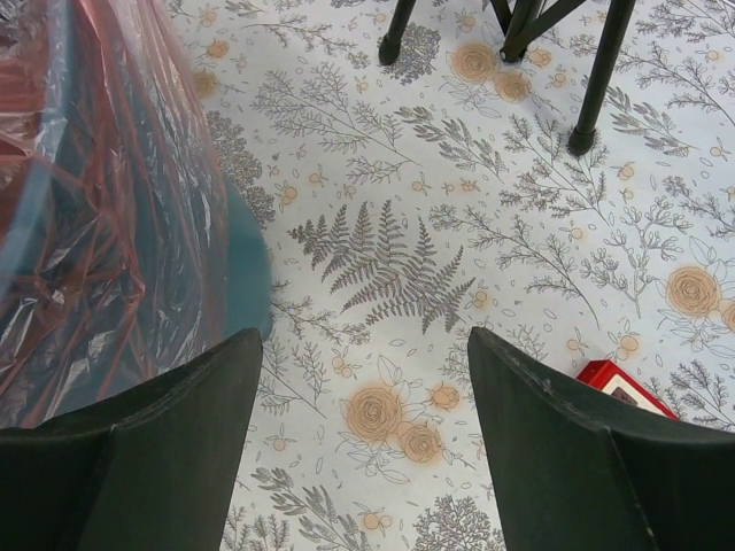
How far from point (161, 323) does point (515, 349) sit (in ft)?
0.350

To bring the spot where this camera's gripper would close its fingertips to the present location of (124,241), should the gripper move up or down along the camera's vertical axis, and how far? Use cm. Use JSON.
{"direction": "up", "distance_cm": 3.0}

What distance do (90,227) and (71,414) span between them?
50 millimetres

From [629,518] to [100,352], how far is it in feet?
0.410

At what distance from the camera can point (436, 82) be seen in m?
0.398

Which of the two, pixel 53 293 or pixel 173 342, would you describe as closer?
pixel 53 293

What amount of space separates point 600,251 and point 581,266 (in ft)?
0.064

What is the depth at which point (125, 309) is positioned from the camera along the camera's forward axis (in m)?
0.127

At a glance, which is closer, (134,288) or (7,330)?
(7,330)

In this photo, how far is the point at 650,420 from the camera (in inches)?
2.97

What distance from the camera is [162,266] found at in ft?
0.454

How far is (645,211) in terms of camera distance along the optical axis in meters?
0.362

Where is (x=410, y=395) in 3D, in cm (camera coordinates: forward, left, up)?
(34.8, -3.3, -8.9)

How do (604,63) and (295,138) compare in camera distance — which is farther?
(295,138)

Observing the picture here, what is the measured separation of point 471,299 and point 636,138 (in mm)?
197

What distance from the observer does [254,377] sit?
143mm

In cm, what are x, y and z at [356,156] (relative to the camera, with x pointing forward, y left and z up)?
(39.0, 1.0, 10.7)

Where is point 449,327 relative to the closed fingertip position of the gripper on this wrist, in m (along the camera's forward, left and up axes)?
(0.207, -0.066, -0.018)

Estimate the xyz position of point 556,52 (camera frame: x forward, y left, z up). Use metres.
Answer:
(0.395, -0.167, 0.202)

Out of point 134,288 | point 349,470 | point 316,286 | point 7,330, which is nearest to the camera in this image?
point 7,330

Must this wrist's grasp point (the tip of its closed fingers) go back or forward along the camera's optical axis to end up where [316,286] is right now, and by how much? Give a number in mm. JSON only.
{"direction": "forward", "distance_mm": 222}

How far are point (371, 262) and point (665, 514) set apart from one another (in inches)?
12.60

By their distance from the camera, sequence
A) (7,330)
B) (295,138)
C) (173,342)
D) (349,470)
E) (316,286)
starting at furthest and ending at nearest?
1. (295,138)
2. (316,286)
3. (349,470)
4. (173,342)
5. (7,330)

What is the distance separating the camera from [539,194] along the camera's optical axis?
37.1cm

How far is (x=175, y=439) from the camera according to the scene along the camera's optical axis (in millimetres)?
85

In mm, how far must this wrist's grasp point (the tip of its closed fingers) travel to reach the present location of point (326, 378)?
217

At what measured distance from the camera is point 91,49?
0.110 m
